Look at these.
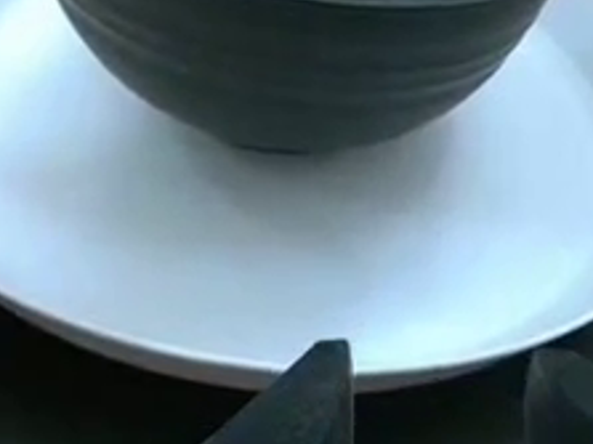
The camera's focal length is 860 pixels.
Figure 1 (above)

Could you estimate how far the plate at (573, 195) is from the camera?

24.6 cm

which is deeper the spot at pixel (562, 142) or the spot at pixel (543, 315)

the spot at pixel (562, 142)

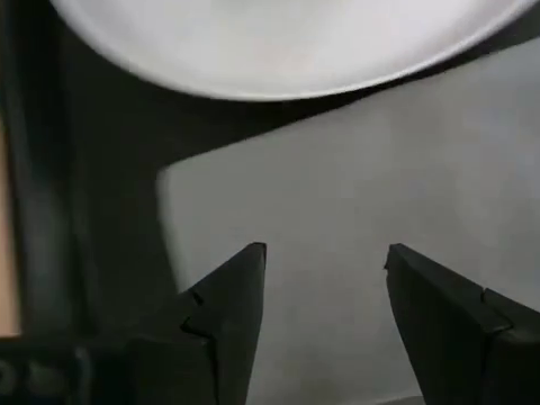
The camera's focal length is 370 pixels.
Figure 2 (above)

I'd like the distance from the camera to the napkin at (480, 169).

12.9 cm

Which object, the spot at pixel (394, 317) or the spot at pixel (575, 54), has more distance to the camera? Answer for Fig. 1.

the spot at pixel (575, 54)

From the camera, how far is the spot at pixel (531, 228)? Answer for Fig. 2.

12.1 cm

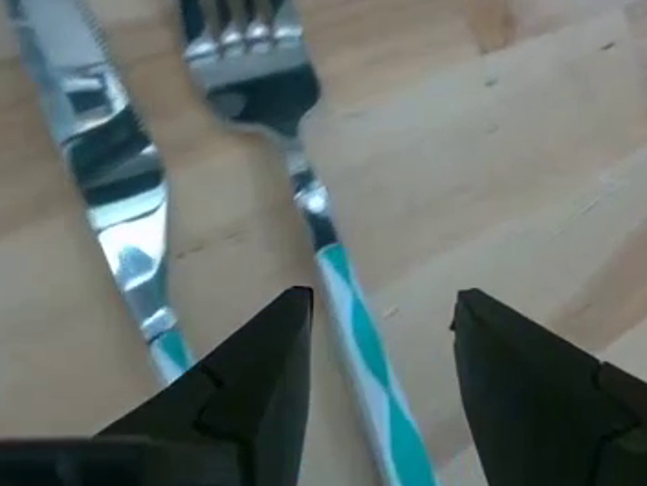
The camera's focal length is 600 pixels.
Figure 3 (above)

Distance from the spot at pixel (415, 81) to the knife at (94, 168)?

8.4 cm

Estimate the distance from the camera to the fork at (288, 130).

14.1 cm

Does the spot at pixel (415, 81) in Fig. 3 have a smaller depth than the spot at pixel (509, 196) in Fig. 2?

no

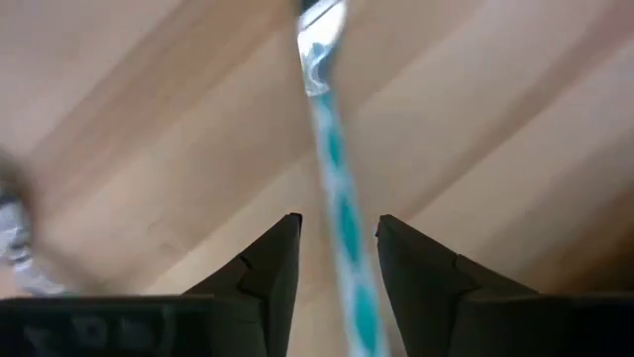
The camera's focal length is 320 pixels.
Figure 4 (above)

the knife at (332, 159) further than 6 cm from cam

yes

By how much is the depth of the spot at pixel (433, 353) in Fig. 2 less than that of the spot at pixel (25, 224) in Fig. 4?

5.5 cm

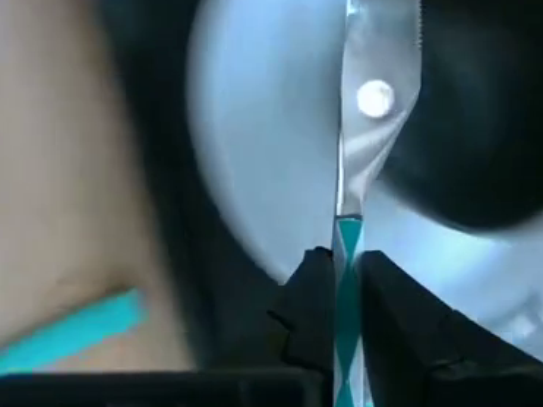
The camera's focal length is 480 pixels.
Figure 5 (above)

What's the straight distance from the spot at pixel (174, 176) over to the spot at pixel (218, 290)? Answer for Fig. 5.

6.7 cm

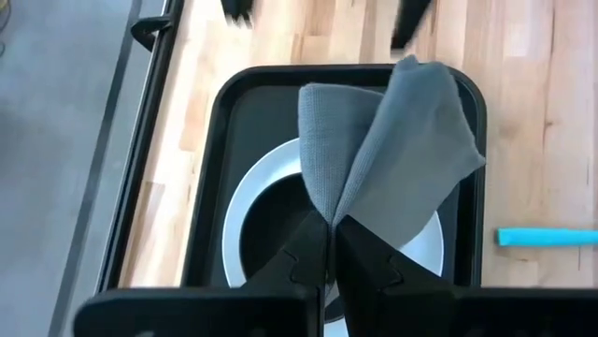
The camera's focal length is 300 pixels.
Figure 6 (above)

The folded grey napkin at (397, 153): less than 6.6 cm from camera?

no

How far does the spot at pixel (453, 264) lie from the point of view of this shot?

33.6 cm

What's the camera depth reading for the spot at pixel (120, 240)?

45.3 cm

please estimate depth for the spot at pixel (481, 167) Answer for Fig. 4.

12.7 cm

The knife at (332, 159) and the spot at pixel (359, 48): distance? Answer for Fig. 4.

4.5 cm

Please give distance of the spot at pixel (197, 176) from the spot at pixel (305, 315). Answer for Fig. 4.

7.2 cm

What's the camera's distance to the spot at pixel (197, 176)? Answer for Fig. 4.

13.1 cm

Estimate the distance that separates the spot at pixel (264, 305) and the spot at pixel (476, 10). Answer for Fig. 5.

20.8 cm

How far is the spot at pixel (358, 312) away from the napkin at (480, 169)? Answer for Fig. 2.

7.0 cm

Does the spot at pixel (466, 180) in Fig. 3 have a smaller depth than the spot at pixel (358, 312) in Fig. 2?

no

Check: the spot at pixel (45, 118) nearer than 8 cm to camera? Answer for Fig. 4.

no

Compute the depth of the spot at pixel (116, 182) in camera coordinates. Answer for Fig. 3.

12.6 cm

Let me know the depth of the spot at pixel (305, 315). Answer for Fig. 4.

13.2 cm

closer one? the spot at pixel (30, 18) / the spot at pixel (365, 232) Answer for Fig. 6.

the spot at pixel (365, 232)

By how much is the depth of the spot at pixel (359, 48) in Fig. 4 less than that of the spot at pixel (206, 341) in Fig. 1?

7.0 cm

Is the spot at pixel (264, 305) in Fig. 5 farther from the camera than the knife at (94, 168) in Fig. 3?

yes

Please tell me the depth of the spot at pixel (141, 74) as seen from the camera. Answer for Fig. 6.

172.6 cm

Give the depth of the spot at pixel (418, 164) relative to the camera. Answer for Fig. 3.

15.5 cm

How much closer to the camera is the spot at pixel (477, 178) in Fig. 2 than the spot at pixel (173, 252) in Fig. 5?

12.1 cm

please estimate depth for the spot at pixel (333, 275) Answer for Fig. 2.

14.0 cm

